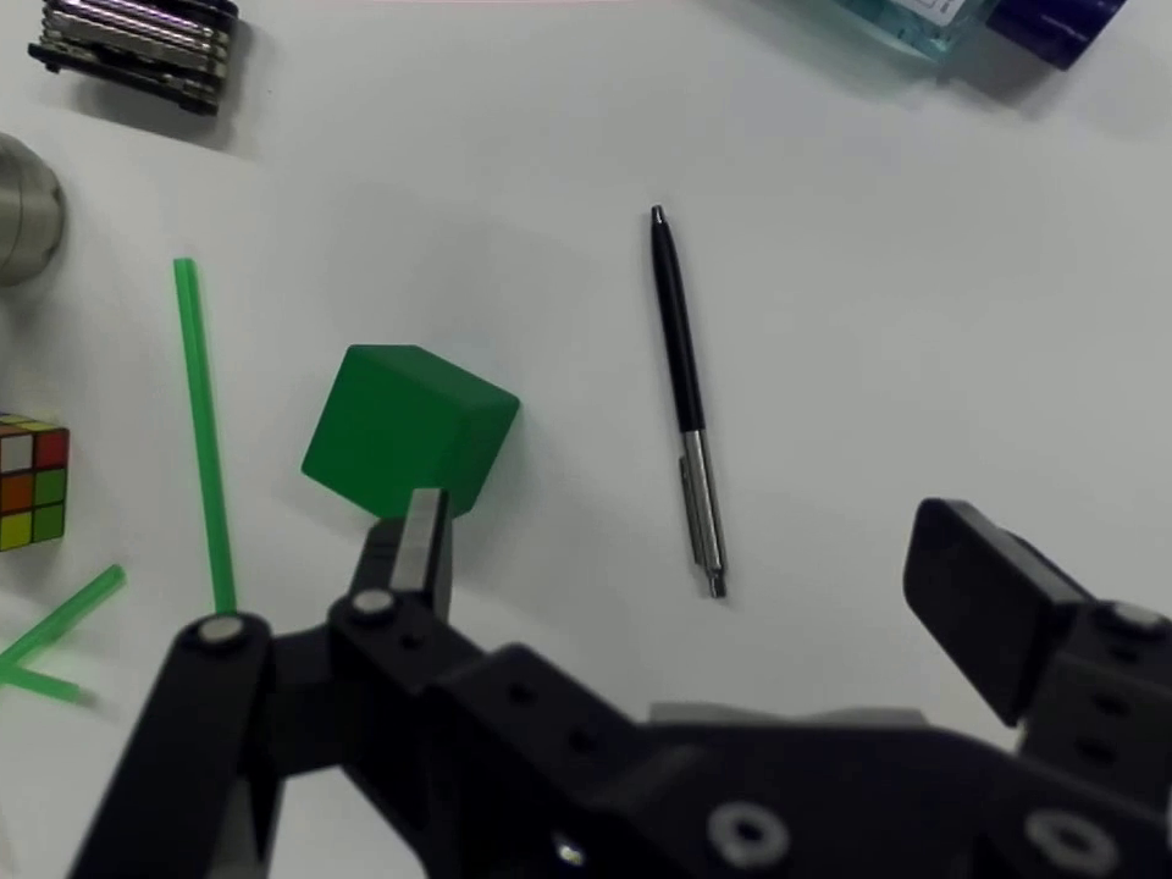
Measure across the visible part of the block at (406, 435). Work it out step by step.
Physical span ≈ 6.4 cm
Edges: (328, 398), (488, 475)
Span in pixels = √((488 − 328)² + (475 − 398)²) = 178 px
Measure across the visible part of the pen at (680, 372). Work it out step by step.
Physical span ≈ 13.6 cm
Edges: (655, 207), (715, 597)
Span in pixels = √((715 − 655)² + (597 − 207)²) = 395 px
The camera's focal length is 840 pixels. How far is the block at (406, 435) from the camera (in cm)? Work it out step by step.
Depth = focal length × physical span / span in pixels = 840 × 6.4 / 178 = 30.2 cm
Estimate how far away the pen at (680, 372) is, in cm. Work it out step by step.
Depth = focal length × physical span / span in pixels = 840 × 13.6 / 395 = 28.9 cm
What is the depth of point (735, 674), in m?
0.30
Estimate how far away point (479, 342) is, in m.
0.32
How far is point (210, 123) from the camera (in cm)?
34.7
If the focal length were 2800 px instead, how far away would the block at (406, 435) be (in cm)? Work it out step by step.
Depth = focal length × physical span / span in pixels = 2800 × 6.4 / 178 = 100.7 cm
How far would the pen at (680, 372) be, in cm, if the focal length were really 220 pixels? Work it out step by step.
Depth = focal length × physical span / span in pixels = 220 × 13.6 / 395 = 7.6 cm
